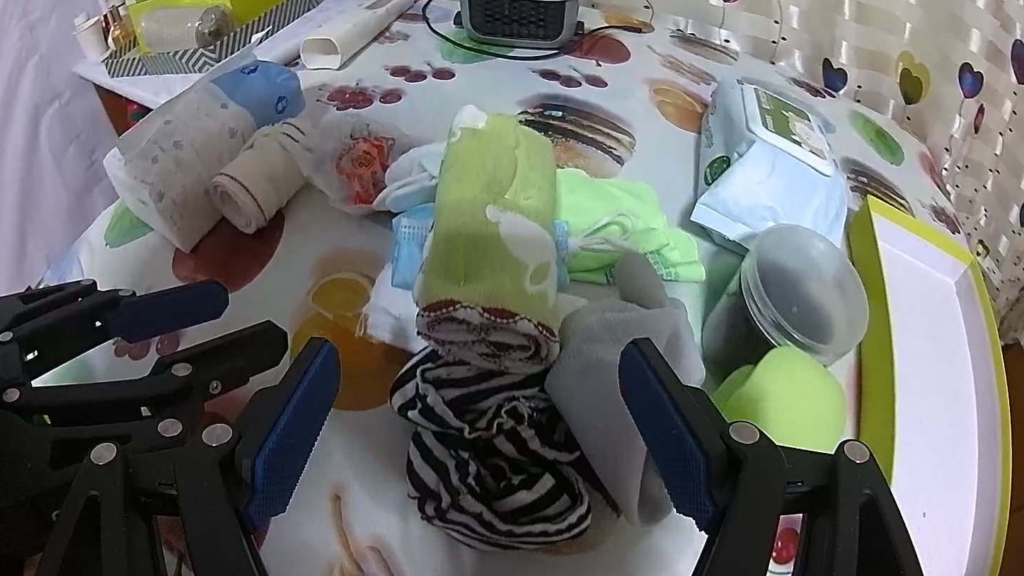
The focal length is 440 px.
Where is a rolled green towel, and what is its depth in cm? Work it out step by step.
Position in the image: (493, 238)
Edges: (430, 238), (552, 238)
Apparent span = 552 - 430 = 122 px
Actual span ≈ 4.6 cm
Depth = focal length × actual span / apparent span = 440 × 4.6 / 122 = 16.6 cm
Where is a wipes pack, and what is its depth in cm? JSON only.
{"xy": [769, 160], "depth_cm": 19.6}
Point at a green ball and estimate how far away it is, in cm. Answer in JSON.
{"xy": [790, 400], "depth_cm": 11.2}
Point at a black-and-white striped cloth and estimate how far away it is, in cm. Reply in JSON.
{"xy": [493, 464], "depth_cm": 14.0}
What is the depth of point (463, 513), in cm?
12.4
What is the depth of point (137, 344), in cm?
19.6
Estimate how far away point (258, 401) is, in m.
0.082
